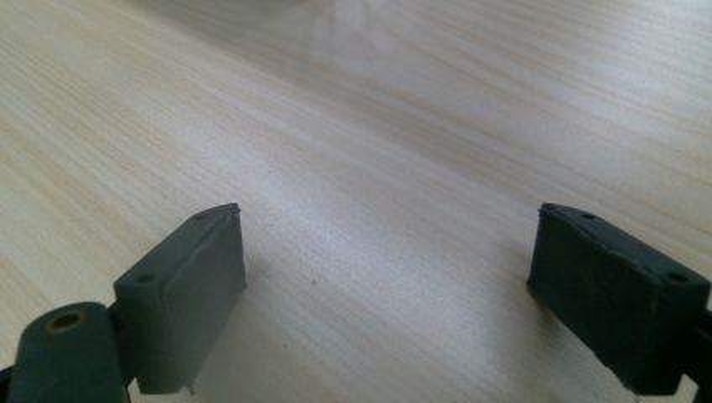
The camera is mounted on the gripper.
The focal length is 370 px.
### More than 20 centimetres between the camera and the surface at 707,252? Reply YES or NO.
NO.

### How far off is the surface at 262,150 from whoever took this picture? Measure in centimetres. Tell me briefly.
The surface at 262,150 appears at a camera distance of 12.4 centimetres.

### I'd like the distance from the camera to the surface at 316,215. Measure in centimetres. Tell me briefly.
The surface at 316,215 has a depth from the camera of 11.2 centimetres.

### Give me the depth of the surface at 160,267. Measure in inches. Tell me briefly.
From where the picture was taken, the surface at 160,267 is about 2.5 inches away.

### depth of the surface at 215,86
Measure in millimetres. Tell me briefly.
Seen from the camera, the surface at 215,86 lies at a depth of 138 millimetres.

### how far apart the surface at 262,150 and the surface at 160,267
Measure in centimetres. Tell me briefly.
The straight-line distance between the surface at 262,150 and the surface at 160,267 is 6.7 centimetres.

